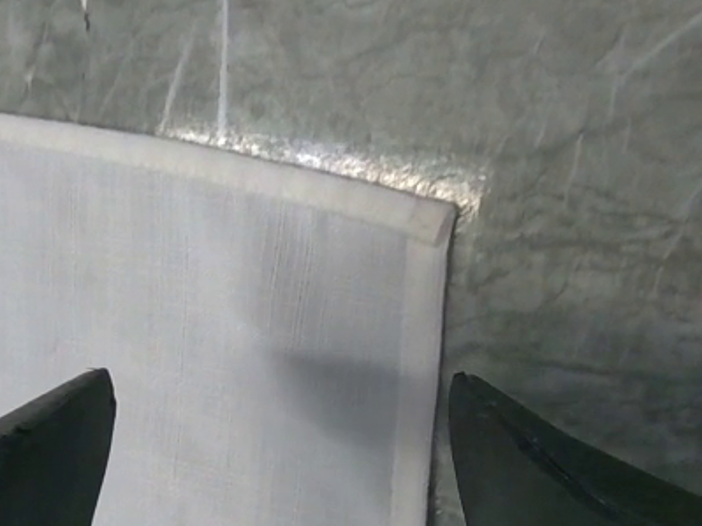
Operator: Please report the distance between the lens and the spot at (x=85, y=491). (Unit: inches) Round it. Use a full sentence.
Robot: The range from the camera to the spot at (x=85, y=491) is 5 inches.
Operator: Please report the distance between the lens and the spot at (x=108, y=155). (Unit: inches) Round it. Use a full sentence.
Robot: The range from the camera to the spot at (x=108, y=155) is 8 inches.
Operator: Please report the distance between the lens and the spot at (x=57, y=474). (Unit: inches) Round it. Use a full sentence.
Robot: The range from the camera to the spot at (x=57, y=474) is 4 inches.
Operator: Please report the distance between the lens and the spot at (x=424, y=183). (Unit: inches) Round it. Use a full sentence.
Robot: The range from the camera to the spot at (x=424, y=183) is 6 inches.
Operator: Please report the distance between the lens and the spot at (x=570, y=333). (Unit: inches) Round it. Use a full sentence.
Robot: The range from the camera to the spot at (x=570, y=333) is 6 inches.
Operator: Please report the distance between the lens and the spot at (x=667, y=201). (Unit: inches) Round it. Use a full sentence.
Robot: The range from the camera to the spot at (x=667, y=201) is 6 inches.
